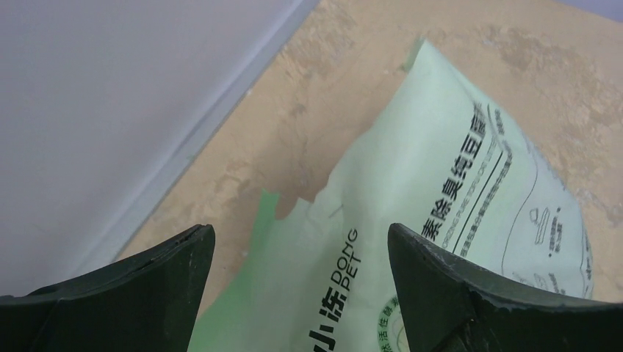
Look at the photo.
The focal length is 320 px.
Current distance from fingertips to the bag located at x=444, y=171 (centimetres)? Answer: ~9.1 centimetres
